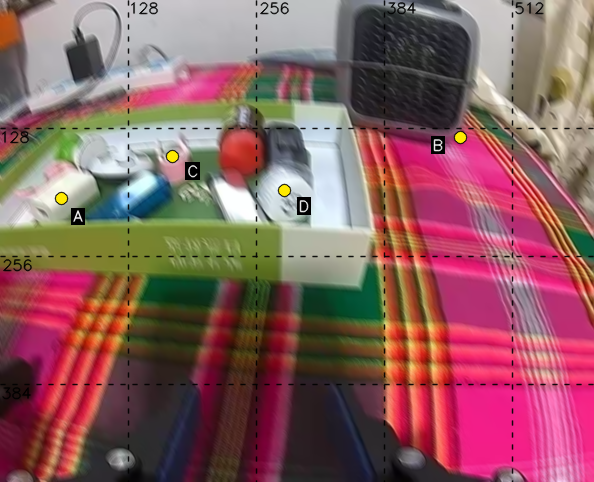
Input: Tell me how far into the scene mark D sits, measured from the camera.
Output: Looks like 176 mm.
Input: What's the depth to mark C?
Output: That's 227 mm.
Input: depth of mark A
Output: 180 mm.
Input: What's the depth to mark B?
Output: Somewhere near 319 mm.
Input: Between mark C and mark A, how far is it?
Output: Around 80 mm.
